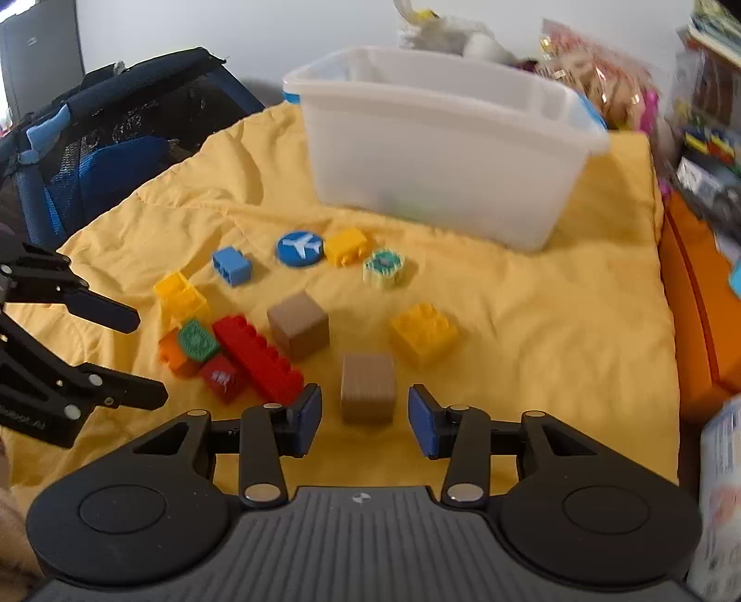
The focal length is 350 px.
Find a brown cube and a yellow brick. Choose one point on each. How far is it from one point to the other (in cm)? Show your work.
Brown cube: at (299, 324), depth ≈ 20.5 cm
Yellow brick: at (423, 333), depth ≈ 21.2 cm
Difference across the image ≈ 7.5 cm
Depth difference = 21.2 - 20.5 = 0.7 cm
Total distance = sqrt(difference across the image^2 + depth difference^2) = sqrt(7.5^2 + 0.7^2) = 7.5 cm
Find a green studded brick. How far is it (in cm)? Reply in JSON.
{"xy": [197, 341], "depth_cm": 20.2}
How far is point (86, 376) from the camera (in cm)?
11.4
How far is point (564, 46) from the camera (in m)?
0.42
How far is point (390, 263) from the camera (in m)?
0.26
